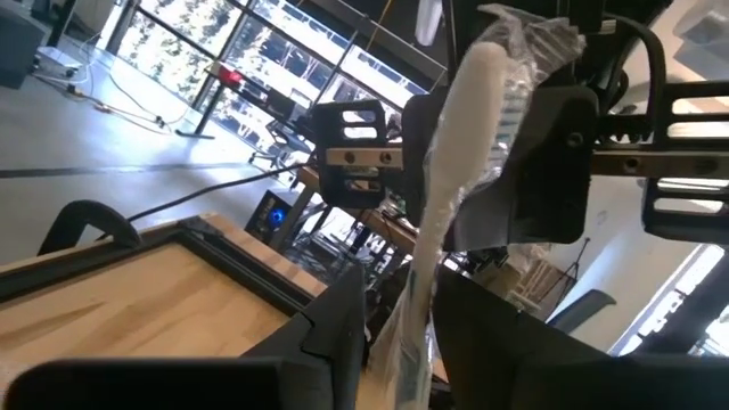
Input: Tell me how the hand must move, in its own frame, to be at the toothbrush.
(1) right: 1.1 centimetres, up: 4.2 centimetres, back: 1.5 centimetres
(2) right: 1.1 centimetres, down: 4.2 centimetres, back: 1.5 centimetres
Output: 1
